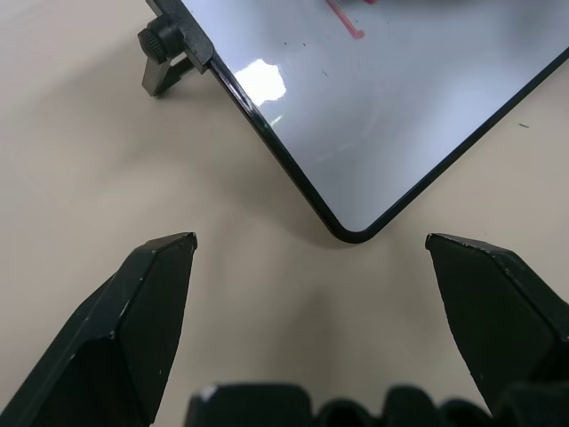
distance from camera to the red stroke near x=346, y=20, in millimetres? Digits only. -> 136
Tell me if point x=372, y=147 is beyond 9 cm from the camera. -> yep
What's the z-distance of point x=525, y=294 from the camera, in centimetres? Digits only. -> 6.6
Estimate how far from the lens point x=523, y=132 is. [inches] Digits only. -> 6.1
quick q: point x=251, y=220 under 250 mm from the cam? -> yep
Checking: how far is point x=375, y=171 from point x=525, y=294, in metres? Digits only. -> 0.077
